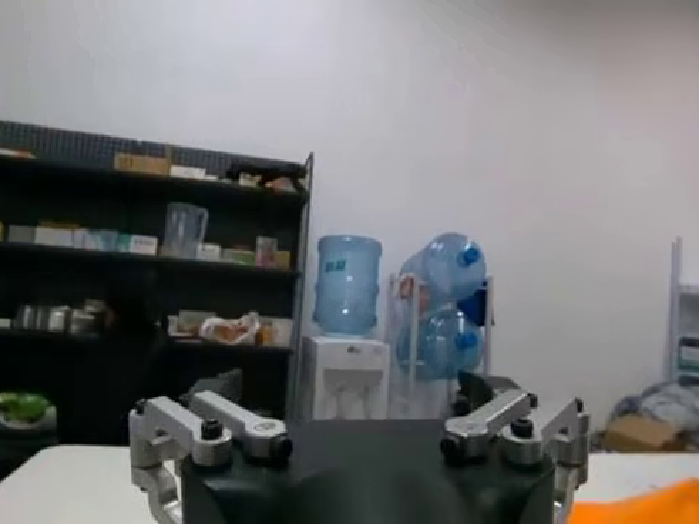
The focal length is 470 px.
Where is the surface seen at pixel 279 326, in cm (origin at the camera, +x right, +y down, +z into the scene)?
(-27.8, 25.5, 183.7)

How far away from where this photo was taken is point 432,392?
88.74 inches

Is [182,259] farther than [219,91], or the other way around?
[219,91]

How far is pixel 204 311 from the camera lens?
1.998 m

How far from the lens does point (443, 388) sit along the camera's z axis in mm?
2268

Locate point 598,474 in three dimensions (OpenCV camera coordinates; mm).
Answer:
(377, 323, 722)

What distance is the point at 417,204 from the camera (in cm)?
232.8

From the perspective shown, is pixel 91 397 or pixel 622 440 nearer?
pixel 91 397

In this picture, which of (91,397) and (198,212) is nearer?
(91,397)

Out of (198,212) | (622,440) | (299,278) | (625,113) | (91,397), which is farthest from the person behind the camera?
(625,113)

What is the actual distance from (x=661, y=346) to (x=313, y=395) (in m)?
2.069

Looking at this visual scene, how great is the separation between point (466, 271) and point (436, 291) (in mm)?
147

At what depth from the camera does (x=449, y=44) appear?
2430 millimetres

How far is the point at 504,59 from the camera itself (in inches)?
98.86

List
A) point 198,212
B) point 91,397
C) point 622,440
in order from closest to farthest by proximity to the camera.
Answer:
point 91,397, point 198,212, point 622,440

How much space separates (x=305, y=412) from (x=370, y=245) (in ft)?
2.341

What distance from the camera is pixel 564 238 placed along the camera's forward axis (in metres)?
2.538

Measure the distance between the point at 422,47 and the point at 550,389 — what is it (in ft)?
6.133

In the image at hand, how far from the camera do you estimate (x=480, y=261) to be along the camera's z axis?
186.2cm

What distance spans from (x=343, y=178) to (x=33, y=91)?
1388 millimetres

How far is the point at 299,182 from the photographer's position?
1957mm

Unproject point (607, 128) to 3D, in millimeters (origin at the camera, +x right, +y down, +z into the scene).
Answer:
(1426, -738, 2654)

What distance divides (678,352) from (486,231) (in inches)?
49.88
